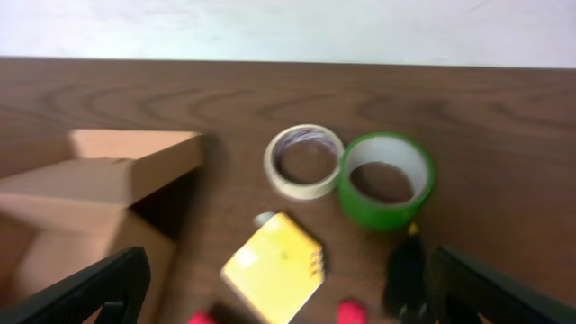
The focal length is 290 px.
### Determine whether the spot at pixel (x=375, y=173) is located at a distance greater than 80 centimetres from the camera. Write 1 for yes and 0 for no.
0

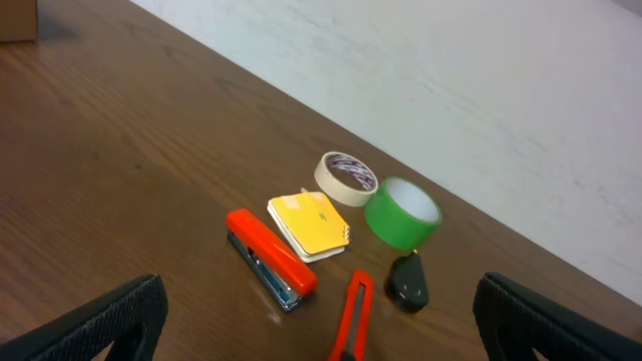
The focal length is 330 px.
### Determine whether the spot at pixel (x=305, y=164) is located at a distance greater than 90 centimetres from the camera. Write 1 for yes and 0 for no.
0

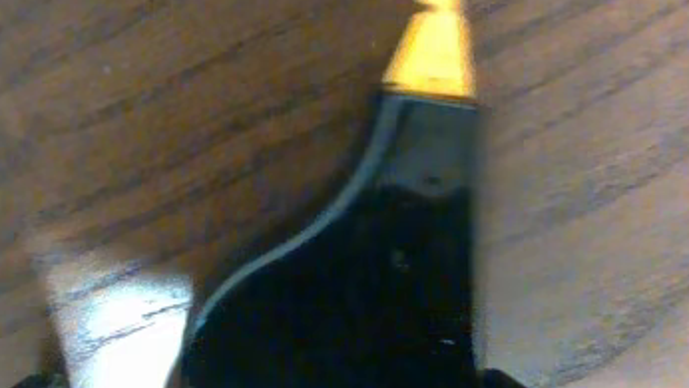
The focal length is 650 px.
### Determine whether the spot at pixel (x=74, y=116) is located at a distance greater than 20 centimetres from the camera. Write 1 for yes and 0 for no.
0

